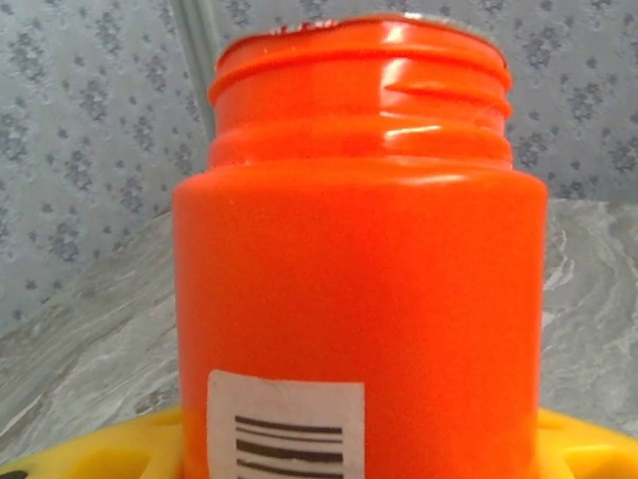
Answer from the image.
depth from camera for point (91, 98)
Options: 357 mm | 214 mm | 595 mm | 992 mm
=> 595 mm
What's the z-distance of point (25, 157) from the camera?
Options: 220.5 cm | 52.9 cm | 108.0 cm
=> 52.9 cm
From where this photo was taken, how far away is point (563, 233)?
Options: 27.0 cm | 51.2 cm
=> 51.2 cm
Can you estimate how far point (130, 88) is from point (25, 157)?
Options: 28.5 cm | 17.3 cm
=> 17.3 cm
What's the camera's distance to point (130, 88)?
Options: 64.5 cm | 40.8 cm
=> 64.5 cm
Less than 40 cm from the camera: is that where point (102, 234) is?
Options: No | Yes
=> No
